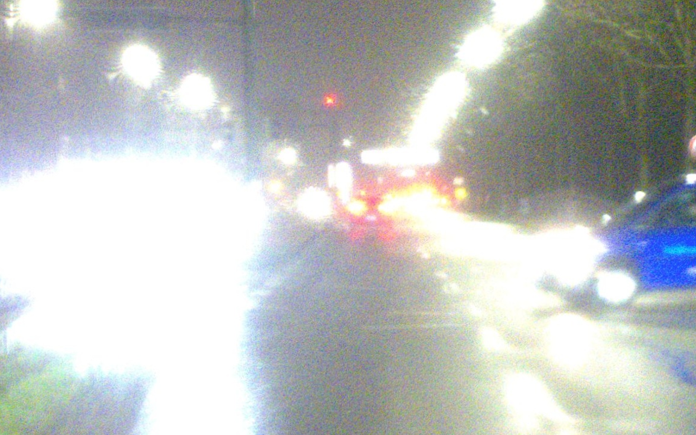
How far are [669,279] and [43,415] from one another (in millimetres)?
15291

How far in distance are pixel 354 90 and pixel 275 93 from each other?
162cm

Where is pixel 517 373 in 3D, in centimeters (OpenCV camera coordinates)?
(151, 138, 1839)

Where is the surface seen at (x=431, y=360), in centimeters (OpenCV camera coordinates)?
(78, 133, 1919)

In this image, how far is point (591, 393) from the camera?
639 inches

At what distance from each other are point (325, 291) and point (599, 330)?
20.2 metres

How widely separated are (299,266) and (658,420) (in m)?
28.1

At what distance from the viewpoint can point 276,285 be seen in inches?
1666

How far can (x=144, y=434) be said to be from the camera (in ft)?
44.5

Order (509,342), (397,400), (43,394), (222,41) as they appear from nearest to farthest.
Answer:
(43,394), (397,400), (509,342), (222,41)

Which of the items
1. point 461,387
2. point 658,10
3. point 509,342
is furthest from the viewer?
point 658,10

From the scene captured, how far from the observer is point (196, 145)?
4221 cm

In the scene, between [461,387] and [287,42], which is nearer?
[461,387]

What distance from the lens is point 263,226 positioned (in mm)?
42309

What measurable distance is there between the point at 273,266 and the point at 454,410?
1075 inches

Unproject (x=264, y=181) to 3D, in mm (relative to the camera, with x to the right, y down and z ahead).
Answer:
(-1702, -734, 42332)

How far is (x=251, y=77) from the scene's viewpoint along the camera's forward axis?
1663 inches

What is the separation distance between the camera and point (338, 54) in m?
42.3

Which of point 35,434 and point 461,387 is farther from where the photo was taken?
point 461,387

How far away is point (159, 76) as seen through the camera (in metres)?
42.0

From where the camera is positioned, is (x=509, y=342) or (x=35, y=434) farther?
(x=509, y=342)

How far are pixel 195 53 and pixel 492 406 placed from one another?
27605 mm

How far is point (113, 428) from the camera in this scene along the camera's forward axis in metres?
13.6
